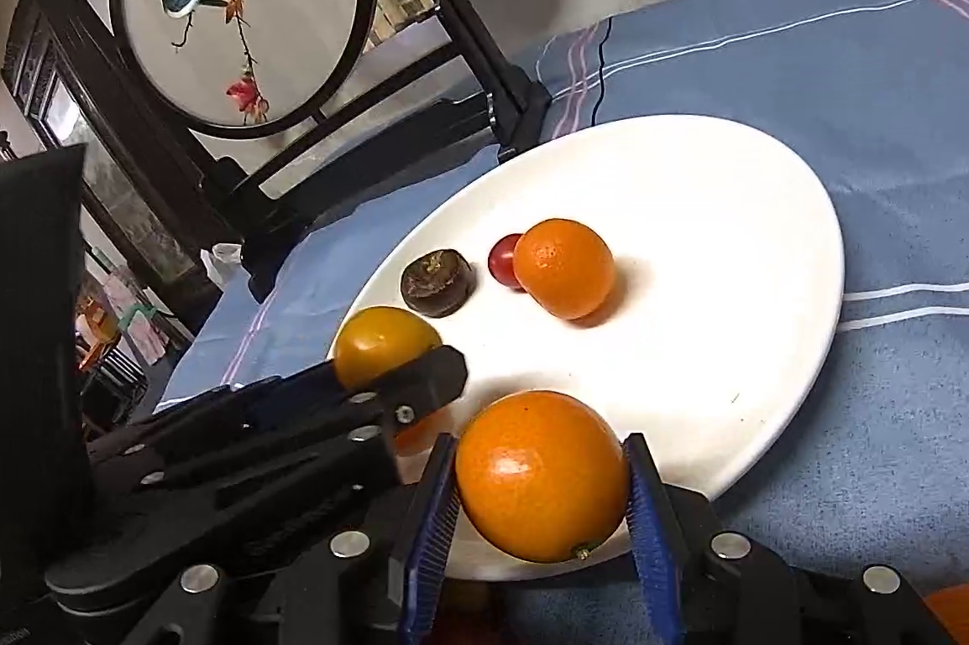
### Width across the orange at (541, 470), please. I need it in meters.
The estimated width of the orange at (541, 470) is 0.036 m.

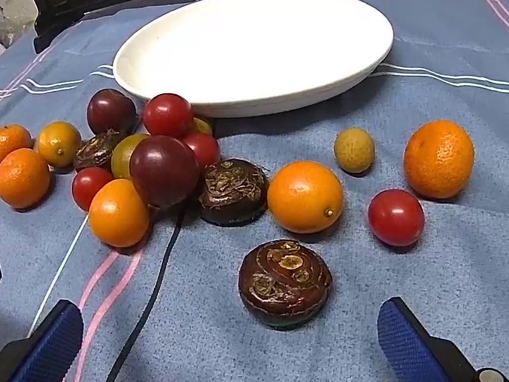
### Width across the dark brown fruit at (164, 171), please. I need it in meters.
The estimated width of the dark brown fruit at (164, 171) is 0.035 m.

